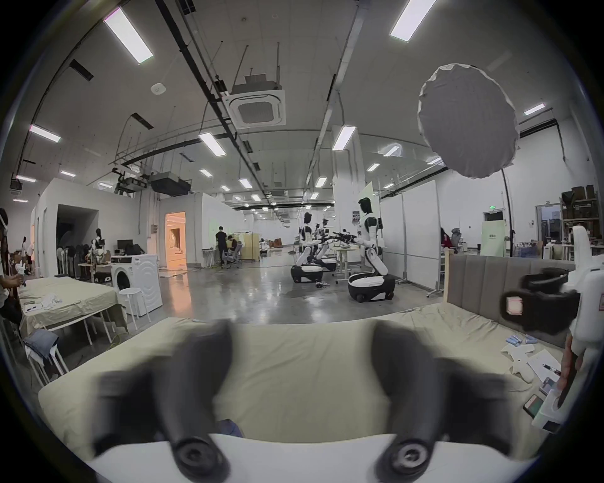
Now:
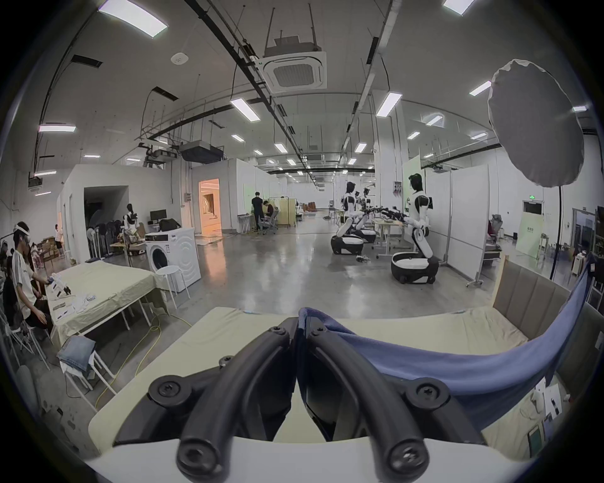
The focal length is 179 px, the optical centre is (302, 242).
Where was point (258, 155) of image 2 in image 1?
[225, 191]
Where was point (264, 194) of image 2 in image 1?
[229, 229]
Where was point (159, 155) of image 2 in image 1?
[130, 183]
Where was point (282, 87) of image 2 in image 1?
[245, 123]
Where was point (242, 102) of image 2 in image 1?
[210, 137]
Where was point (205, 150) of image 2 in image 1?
[174, 182]
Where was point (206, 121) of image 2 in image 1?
[177, 153]
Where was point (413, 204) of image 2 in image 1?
[363, 225]
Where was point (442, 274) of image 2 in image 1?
[402, 290]
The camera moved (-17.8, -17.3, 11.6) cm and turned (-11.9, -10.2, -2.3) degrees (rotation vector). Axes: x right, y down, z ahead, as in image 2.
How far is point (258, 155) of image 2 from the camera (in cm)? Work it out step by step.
In image 1: (225, 191)
Lens distortion: too large to triangulate
Depth by eye ≈ 812.8 cm
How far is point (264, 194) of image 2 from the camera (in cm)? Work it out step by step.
In image 1: (229, 229)
Lens distortion: small
Corrected for the turn = (229, 229) rotated by (11.9, 10.2, 2.3) degrees = (263, 190)
Parallax in y = 190 - 194 = -4 px, too small to triangulate
Depth by eye ≈ 815.8 cm
